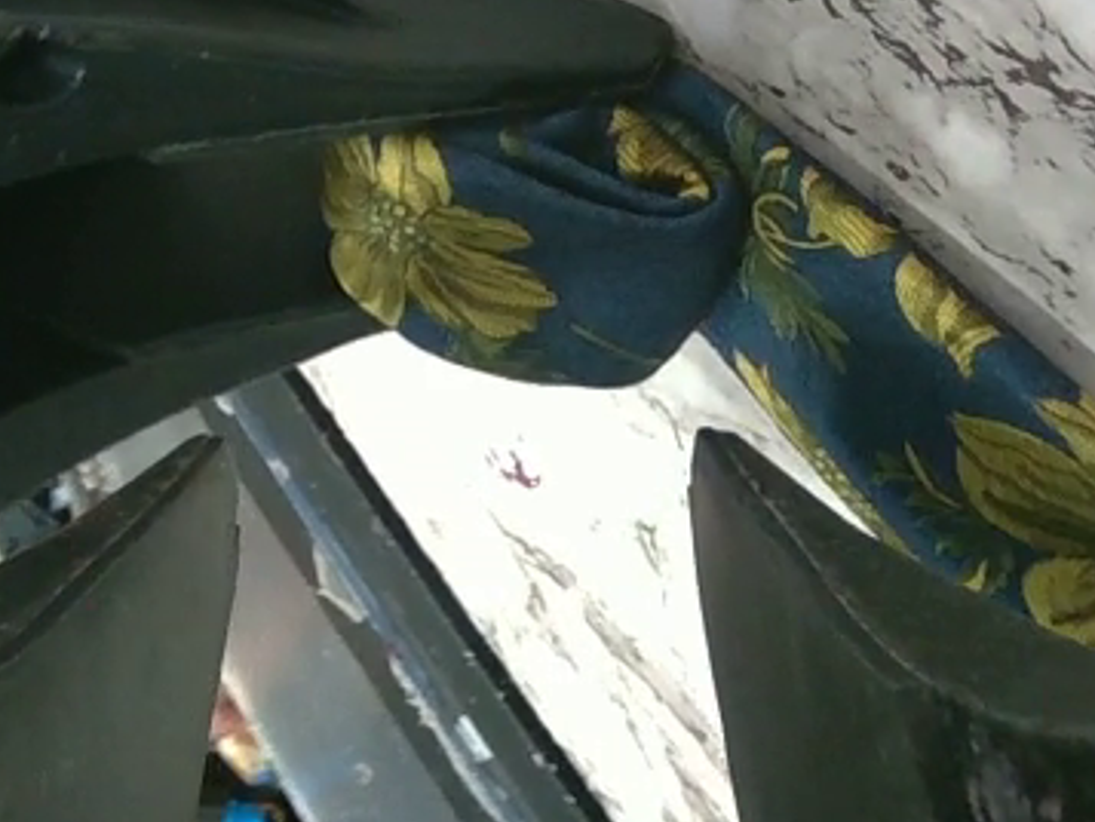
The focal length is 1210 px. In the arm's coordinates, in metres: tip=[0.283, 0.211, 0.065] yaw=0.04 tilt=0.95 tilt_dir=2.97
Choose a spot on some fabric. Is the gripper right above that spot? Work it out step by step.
Fabric: pixel (559, 246)
Going straight down, the gripper lands at: (617, 372)
Error right in the image ≈ -0.006 m
Error up in the image ≈ 0.020 m
Image right, in the arm's axes = (cos(yaw), sin(yaw)) = (cos(0.04), sin(0.04)) = (0.999, 0.040)
Image up, in the arm's axes = (-sin(yaw), cos(yaw)) = (-0.040, 0.999)
Move = error right × image right + error up × image up = -0.006 × (0.999, 0.040) + 0.020 × (-0.040, 0.999) = (-0.007, 0.020) m
Target = tip + move = (0.283, 0.211) + (-0.007, 0.020) = (0.276, 0.231) m
Length of the move = √((-0.007)² + 0.020²) = 0.021 m
Lined up (within 0.02 m)? 0.021 ≥ 0.02, so no
